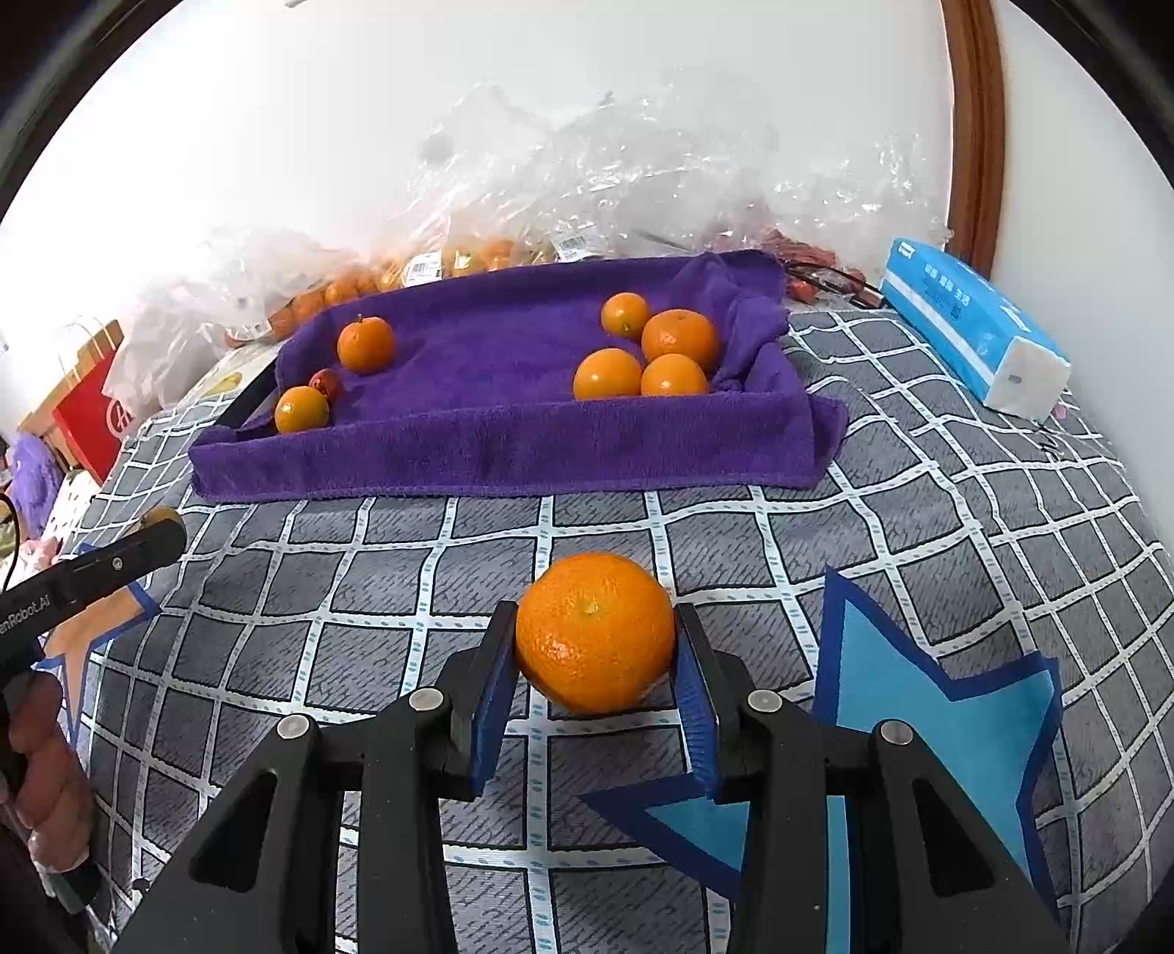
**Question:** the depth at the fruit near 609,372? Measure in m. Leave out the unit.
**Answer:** 0.199

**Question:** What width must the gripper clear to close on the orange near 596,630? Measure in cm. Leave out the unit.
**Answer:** 3.7

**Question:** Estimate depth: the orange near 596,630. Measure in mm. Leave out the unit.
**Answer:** 97

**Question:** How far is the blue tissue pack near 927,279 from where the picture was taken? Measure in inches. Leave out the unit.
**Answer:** 9.1

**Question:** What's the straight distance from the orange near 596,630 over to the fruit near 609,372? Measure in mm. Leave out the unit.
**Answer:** 133

